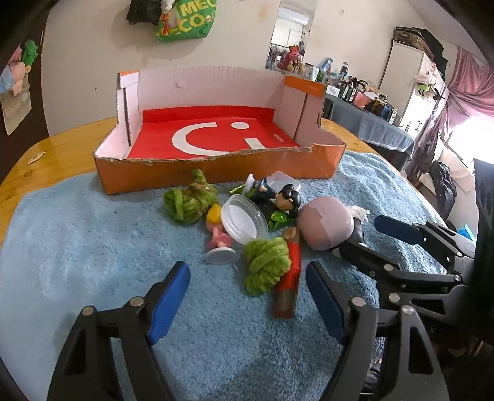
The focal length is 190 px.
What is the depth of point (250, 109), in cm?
33.1
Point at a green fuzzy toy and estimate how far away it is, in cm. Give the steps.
Location: (268, 258)
Edges: (249, 268), (290, 263)
Span in the image = sqrt((290 - 249)**2 + (268 - 263)**2) = 41 px
Physical span ~ 2.6 cm
Distance = focal length * physical span / span in the image = 190 * 2.6 / 41 = 12.0 cm
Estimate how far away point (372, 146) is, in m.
1.05
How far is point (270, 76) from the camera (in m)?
0.29
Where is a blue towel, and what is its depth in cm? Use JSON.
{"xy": [234, 351], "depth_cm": 9.1}
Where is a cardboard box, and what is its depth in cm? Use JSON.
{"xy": [170, 98], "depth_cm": 26.9}
